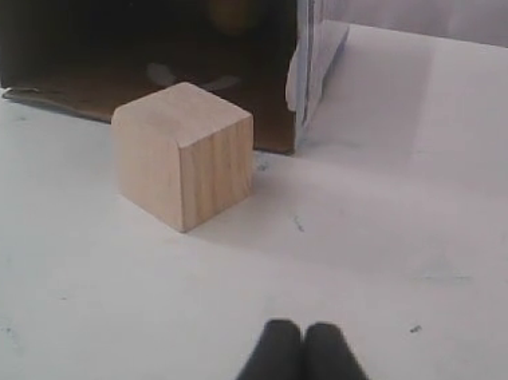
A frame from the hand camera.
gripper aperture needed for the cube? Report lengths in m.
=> approx. 0.084 meters
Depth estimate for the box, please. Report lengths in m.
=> approx. 0.506 meters
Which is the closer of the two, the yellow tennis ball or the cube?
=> the cube
